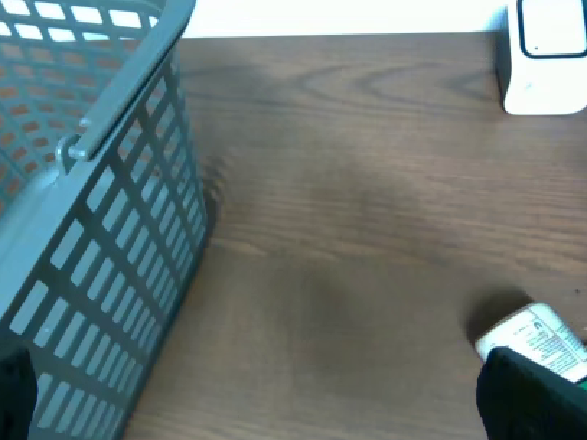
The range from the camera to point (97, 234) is 25.7 centimetres.
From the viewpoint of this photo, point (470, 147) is 53.7 centimetres away.
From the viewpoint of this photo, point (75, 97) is 42.1 centimetres away.
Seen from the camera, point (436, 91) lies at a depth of 58.5 centimetres.
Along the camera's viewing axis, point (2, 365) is 8.4 centimetres out.
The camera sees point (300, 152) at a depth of 55.2 centimetres.
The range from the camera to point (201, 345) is 44.2 centimetres.
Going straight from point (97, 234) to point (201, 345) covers 21.7 centimetres.
